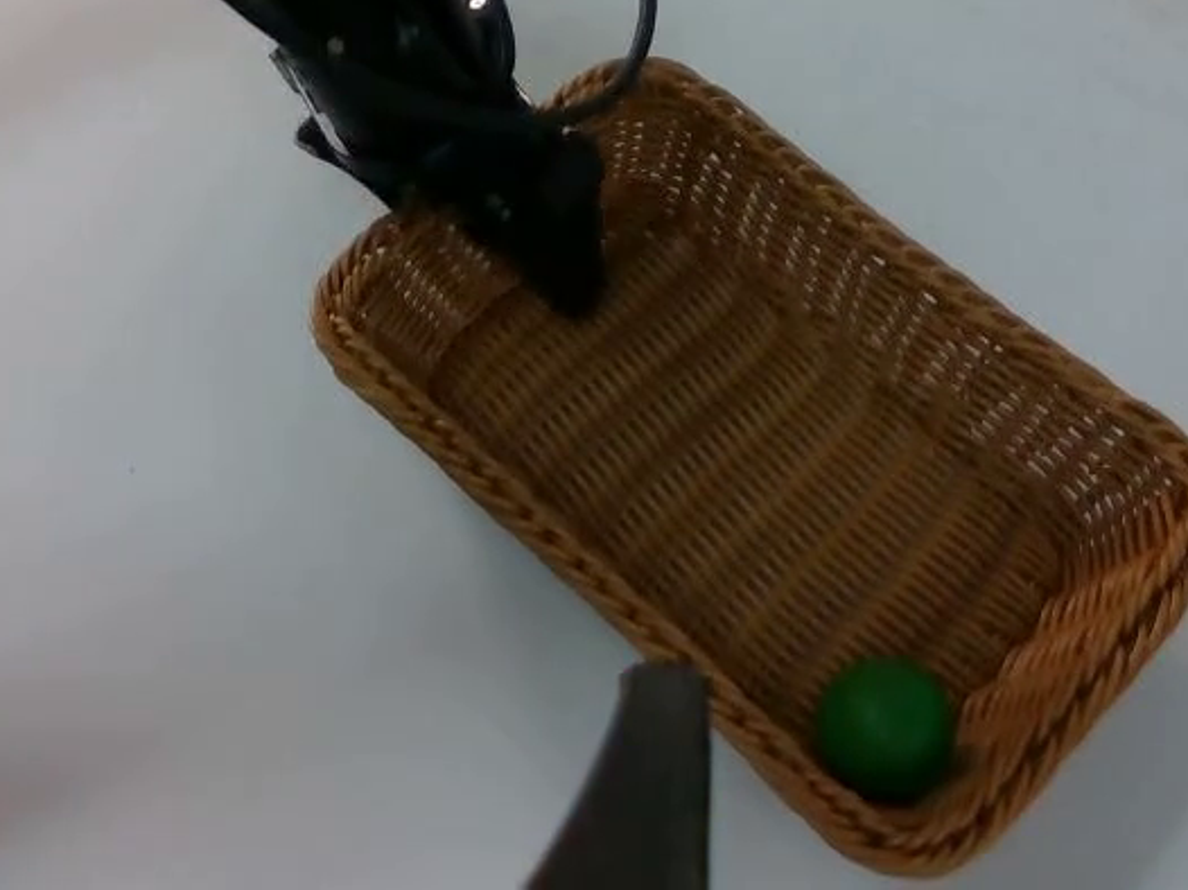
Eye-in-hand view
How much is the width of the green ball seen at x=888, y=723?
4.3 centimetres

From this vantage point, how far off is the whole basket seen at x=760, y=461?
52.7 centimetres

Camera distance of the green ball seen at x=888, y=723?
43.2 centimetres

